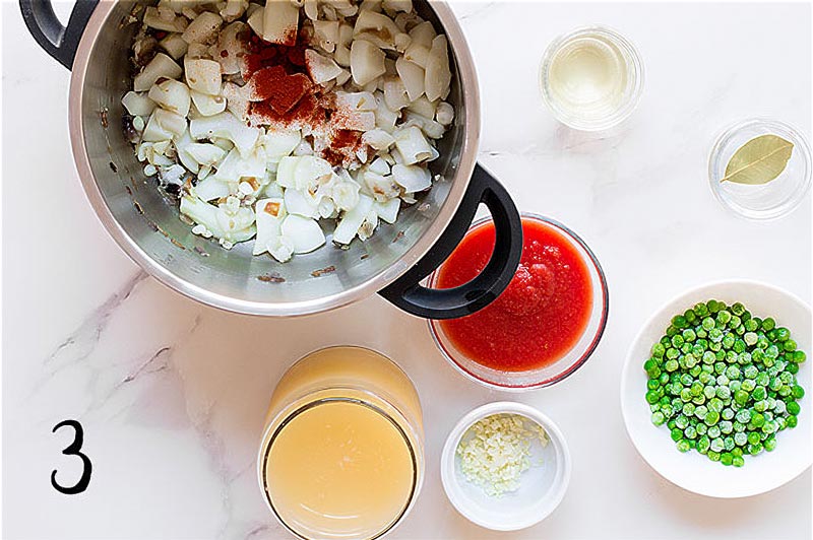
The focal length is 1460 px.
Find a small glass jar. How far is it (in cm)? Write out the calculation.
Pixel: (591, 78)
Endpoints: (578, 129), (605, 26)
Span in pixels = sqrt((605 - 578)**2 + (129 - 26)**2) = 106 px
Actual span ~ 6.3 cm
Depth = focal length * actual span / span in pixels = 1460 * 6.3 / 106 = 86.8 cm
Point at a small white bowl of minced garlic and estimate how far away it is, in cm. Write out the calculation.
Pixel: (505, 466)
Endpoints: (443, 450), (568, 482)
Span in pixels = sqrt((568 - 443)**2 + (482 - 450)**2) = 129 px
Actual span ~ 7.7 cm
Depth = focal length * actual span / span in pixels = 1460 * 7.7 / 129 = 87.1 cm
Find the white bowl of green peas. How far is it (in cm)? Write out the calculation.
Pixel: (723, 389)
Endpoints: (708, 494), (737, 281)
Span in pixels = sqrt((737 - 708)**2 + (494 - 281)**2) = 215 px
Actual span ~ 12.9 cm
Depth = focal length * actual span / span in pixels = 1460 * 12.9 / 215 = 87.6 cm
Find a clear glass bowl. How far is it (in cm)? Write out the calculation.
Pixel: (561, 362)
Endpoints: (472, 379), (604, 275)
Span in pixels = sqrt((604 - 472)**2 + (379 - 275)**2) = 168 px
Actual span ~ 9.9 cm
Depth = focal length * actual span / span in pixels = 1460 * 9.9 / 168 = 86.0 cm
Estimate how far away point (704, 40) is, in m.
0.875
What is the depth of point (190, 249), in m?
0.812
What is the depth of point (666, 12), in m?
0.872
